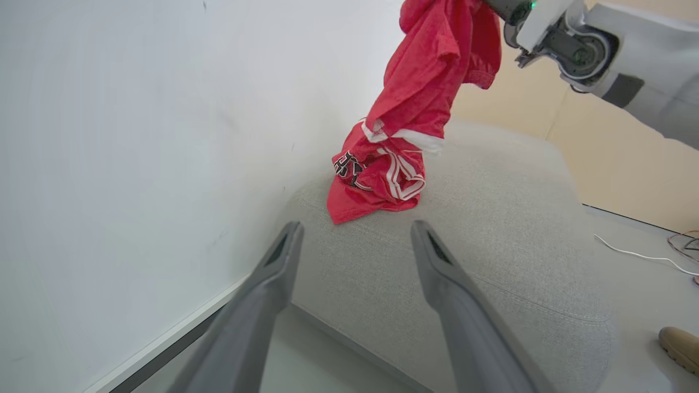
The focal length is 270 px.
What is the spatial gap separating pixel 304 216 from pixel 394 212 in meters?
0.154

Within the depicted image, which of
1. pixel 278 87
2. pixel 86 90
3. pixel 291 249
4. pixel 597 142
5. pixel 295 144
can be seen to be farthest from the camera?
pixel 597 142

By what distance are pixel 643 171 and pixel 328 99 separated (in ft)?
5.647

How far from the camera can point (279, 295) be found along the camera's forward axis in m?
0.082

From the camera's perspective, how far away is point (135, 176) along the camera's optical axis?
1.196 feet

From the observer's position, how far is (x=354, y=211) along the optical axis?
42.4cm

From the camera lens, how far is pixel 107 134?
0.320m

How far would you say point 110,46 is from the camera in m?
0.292

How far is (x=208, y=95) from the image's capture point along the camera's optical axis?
413 mm

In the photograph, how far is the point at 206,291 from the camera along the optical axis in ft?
1.803

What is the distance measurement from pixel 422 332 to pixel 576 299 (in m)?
0.203

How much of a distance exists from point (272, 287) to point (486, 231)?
39.7 centimetres

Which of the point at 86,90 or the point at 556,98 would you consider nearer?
the point at 86,90

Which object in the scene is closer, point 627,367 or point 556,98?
point 627,367

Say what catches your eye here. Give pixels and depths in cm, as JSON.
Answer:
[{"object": "white wall", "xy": [137, 136], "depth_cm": 34.9}, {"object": "seat", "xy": [491, 246], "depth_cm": 37.8}]

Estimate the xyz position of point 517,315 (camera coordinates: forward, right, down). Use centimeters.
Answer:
(32.9, 21.1, 13.6)

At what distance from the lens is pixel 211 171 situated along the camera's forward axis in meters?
0.465

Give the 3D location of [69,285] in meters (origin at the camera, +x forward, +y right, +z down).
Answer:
(0.334, -0.371, 0.102)
